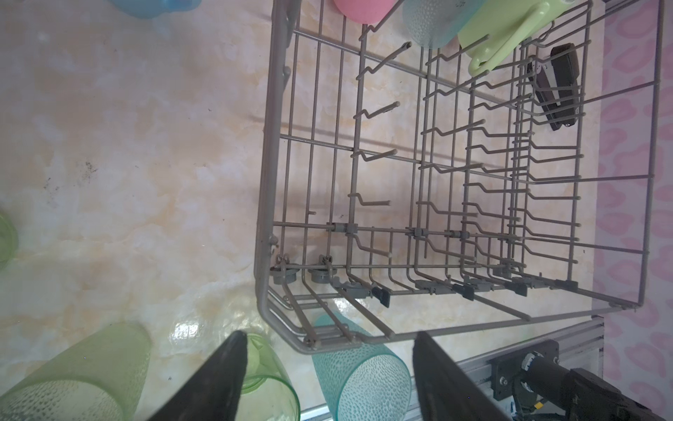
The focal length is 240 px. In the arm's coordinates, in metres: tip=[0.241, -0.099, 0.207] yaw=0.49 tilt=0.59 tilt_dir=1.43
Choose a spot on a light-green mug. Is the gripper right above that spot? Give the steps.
Light-green mug: at (510, 19)
Where the gripper would land: (262, 256)
Offset right in the image: about 0.262 m
Offset up in the image: about 0.253 m
Image right, in the arm's axes = (cos(yaw), sin(yaw)) = (cos(0.49), sin(0.49)) = (0.882, 0.471)
Image up, in the arm's axes = (-sin(yaw), cos(yaw)) = (-0.471, 0.882)
Move = offset right * image right + offset up * image up = 0.262 * (0.882, 0.471) + 0.253 * (-0.471, 0.882) = (0.112, 0.347) m
New position = tip + move = (0.241, -0.099) + (0.112, 0.347) = (0.353, 0.248) m
Length of the move = sqrt(0.112^2 + 0.347^2) = 0.365 m
Lined up (within 0.02 m)? 0.365 >= 0.02, so no
